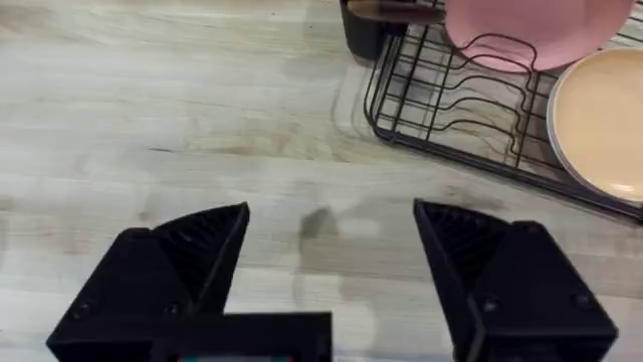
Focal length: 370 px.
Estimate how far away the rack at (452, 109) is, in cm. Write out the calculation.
Actual span ≈ 14.7 cm
Edge pixels: (498, 174), (537, 54)
Span in pixels = √((537 − 498)² + (174 − 54)²) = 126 px
Depth = focal length × actual span ÷ span in pixels = 370 × 14.7 ÷ 126 = 43.2 cm
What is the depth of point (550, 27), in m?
0.410
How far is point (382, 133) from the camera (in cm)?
45.7
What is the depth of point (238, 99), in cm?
47.2
